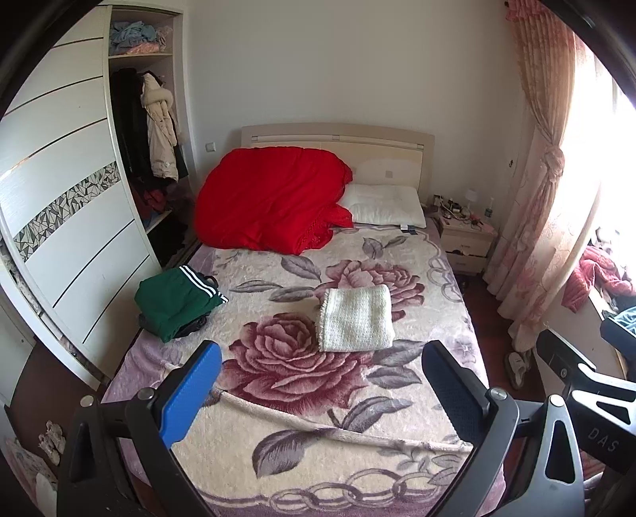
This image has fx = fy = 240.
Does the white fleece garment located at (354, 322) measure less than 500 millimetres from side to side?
Yes
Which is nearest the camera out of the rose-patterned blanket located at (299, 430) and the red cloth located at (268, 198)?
The rose-patterned blanket is nearer.
